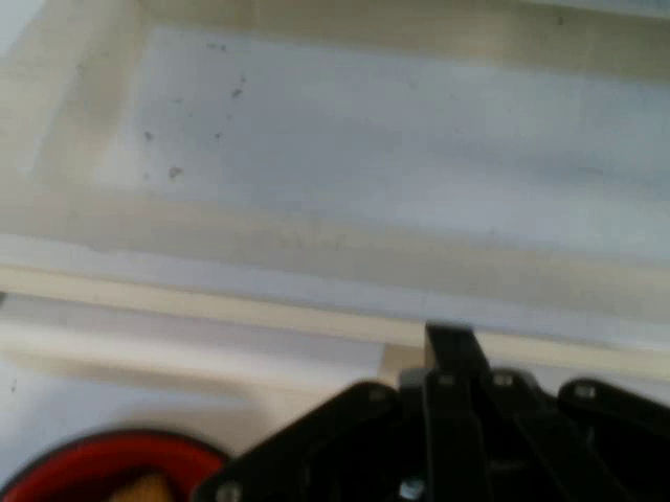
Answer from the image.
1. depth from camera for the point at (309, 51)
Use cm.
37.5
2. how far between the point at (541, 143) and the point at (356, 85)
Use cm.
11.1
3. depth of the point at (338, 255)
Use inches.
13.7
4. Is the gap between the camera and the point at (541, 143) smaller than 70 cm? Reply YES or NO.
YES
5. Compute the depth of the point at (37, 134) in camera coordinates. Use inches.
14.2
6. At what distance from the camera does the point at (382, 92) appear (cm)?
37.0
